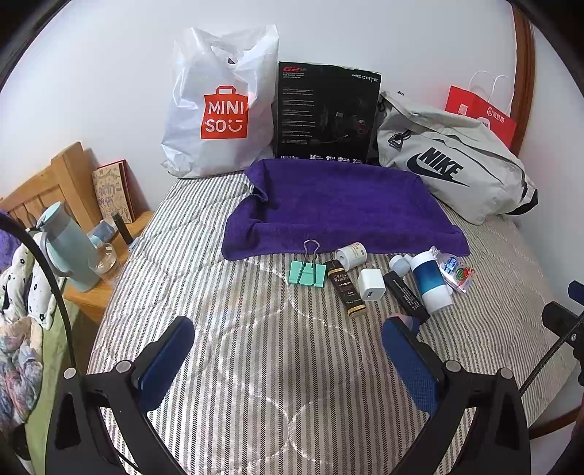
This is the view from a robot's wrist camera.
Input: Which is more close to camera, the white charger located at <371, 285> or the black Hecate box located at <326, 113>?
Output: white charger
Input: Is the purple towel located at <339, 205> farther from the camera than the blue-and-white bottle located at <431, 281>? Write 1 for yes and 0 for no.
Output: 1
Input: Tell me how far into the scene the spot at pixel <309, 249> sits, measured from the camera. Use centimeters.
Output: 29.2
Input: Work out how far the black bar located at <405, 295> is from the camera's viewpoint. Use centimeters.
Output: 24.1
